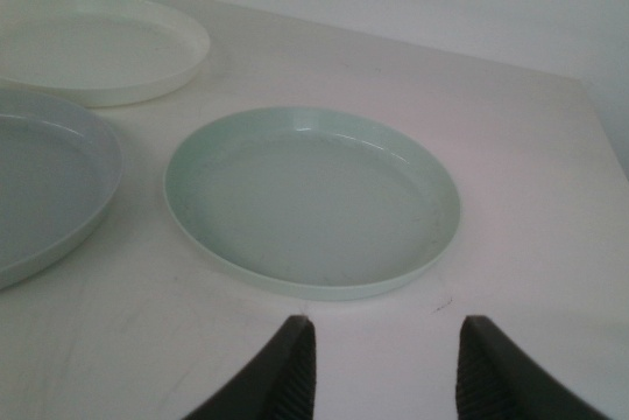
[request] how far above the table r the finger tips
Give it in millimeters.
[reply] About 127mm.
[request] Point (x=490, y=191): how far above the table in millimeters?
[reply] About 0mm.
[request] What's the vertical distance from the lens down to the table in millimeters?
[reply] About 224mm.
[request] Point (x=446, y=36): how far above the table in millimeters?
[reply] About 16mm.
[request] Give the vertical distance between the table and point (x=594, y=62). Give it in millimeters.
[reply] About 23mm.
